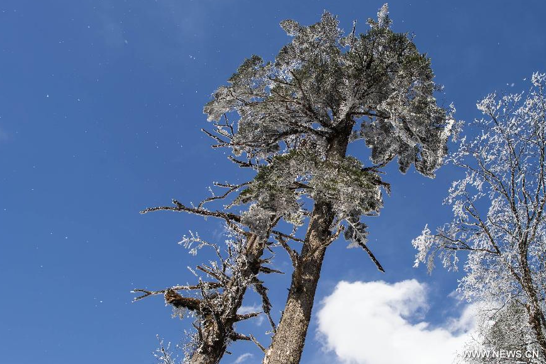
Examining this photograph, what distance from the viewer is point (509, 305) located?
30.1ft

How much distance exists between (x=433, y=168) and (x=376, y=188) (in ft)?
8.84

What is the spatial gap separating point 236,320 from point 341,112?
5670 millimetres

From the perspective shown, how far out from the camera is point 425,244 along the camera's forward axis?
977cm

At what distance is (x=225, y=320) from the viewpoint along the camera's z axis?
8.56 meters

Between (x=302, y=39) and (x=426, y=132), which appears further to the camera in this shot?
(x=302, y=39)

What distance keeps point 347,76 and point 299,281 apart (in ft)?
16.3

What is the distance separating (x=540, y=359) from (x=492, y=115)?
655 cm

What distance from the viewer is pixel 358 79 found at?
8257 millimetres

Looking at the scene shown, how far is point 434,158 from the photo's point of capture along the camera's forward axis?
8276 millimetres

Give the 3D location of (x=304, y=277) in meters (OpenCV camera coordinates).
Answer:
(0.56, 1.72, 6.29)

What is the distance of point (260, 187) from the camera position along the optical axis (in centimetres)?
639

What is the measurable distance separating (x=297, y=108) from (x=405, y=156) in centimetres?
305

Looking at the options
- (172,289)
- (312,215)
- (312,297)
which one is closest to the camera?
(312,297)

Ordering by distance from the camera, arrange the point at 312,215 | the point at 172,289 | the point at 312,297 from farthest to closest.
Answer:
the point at 172,289 → the point at 312,215 → the point at 312,297

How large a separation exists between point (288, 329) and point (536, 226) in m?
7.18

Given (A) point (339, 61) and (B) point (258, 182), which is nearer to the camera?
(B) point (258, 182)

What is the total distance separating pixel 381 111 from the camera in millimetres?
8775

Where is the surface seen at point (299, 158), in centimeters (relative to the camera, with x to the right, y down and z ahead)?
(50, -45, 672)

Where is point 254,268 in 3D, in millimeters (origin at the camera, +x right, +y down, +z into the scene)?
(-488, 2275, 9261)

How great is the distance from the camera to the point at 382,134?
9.38 meters

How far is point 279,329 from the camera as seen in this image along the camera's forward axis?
5768 mm
